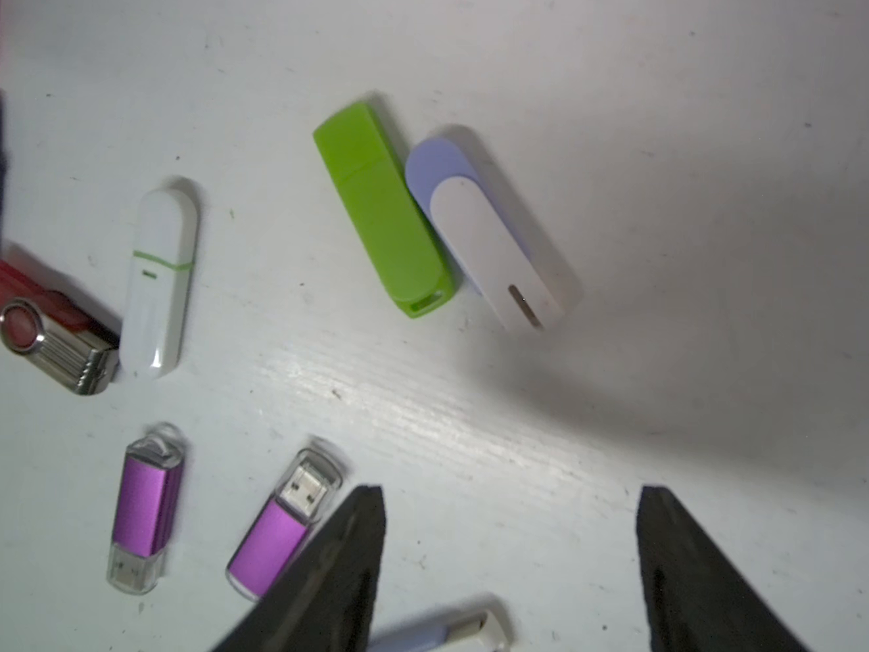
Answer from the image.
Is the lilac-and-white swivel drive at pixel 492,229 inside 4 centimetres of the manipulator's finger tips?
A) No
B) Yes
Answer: A
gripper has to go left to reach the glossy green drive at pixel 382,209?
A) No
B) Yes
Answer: B
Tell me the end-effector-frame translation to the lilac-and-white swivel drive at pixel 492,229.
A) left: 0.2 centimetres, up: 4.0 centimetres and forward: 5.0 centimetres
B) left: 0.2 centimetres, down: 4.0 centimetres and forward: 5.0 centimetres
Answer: A
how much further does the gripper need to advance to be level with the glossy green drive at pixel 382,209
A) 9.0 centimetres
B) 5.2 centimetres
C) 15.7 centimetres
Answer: B
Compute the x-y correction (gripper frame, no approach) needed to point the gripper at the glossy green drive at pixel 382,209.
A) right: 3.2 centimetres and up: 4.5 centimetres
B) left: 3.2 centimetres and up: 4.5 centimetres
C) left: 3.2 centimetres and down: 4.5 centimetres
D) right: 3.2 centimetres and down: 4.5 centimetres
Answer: B
